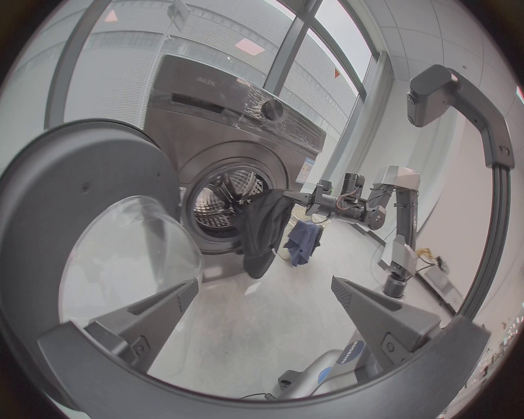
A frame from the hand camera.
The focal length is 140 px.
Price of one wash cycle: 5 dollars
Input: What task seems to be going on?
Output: A robot arm seems to be loading or unloading laundry at a washing machine.
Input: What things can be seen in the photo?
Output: A washing machine, a robot arm, dark and blue cloth items, gripper fingers and large windows.
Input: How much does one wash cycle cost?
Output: 5 dollars
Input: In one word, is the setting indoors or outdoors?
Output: Indoors
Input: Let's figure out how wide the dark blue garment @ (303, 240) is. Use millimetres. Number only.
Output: 285
